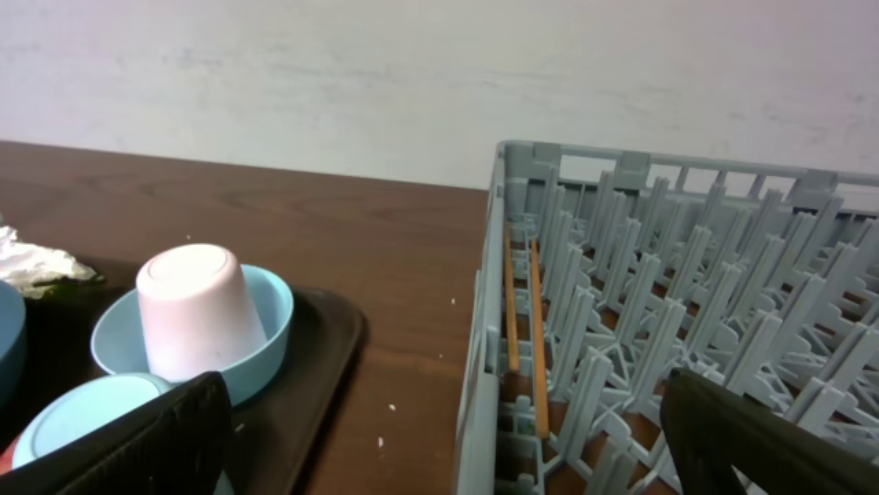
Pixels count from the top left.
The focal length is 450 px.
Q1. Compared with the spot now at the image centre, does the white cup slip out of the picture later or earlier when the camera turns left?
A1. later

Q2. After a pan to centre the black tray at (279, 418) that stops halfway, on which side of centre does the black tray at (279, 418) remain, right or left?
A2. left

